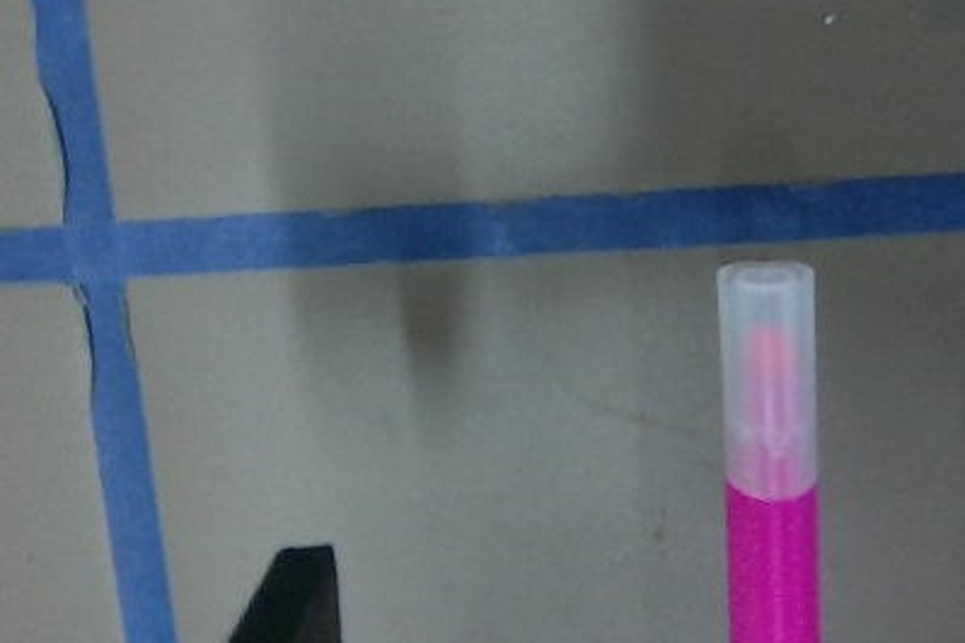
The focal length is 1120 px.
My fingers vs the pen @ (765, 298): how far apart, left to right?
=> 0.6 inches right
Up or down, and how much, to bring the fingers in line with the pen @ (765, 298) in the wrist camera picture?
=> 1.3 inches up
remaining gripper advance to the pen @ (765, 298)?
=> 1.0 inches
